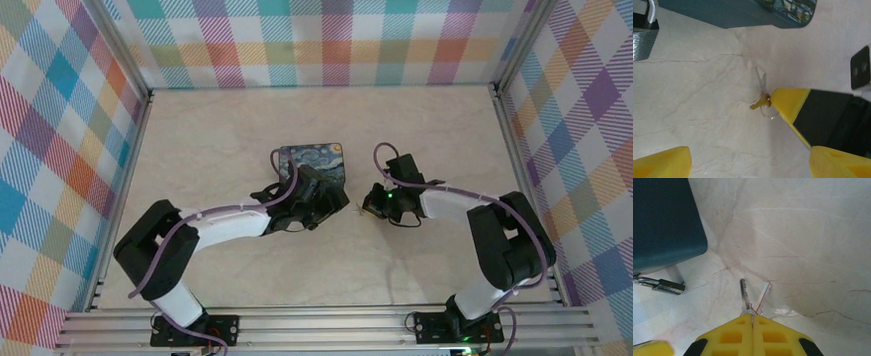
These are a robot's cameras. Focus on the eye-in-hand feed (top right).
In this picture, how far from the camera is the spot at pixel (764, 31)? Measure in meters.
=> 0.182 m
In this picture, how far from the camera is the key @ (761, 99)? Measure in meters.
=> 0.200 m
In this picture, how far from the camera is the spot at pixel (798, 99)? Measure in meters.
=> 0.156 m
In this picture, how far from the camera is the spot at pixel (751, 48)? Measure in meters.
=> 0.174 m
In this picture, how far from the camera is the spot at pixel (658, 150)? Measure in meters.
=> 0.128 m
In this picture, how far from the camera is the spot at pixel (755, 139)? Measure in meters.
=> 0.207 m
